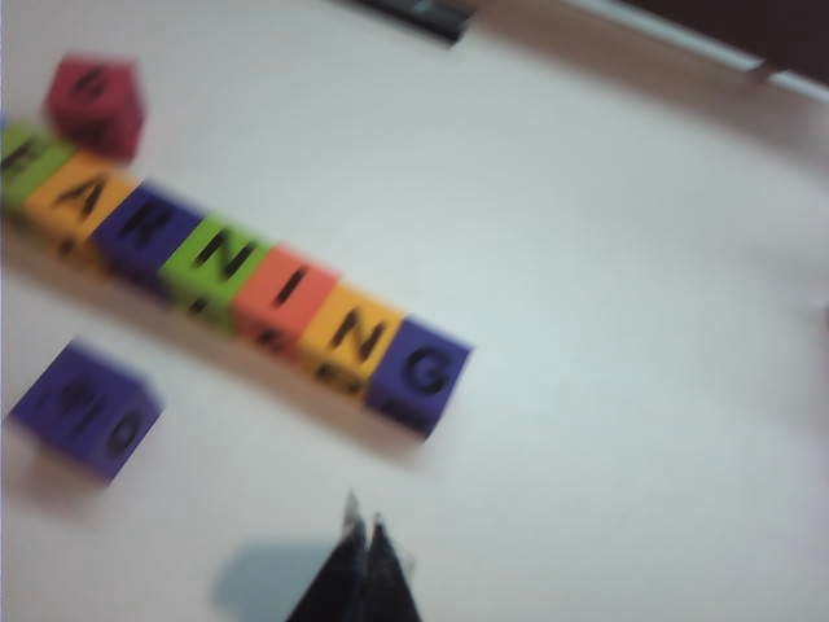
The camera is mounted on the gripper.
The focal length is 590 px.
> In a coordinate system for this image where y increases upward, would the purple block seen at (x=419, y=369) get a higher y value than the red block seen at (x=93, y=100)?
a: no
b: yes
a
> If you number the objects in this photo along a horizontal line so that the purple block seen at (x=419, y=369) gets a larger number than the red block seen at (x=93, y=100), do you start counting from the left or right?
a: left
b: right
a
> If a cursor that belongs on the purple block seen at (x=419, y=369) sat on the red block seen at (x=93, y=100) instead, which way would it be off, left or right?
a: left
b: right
a
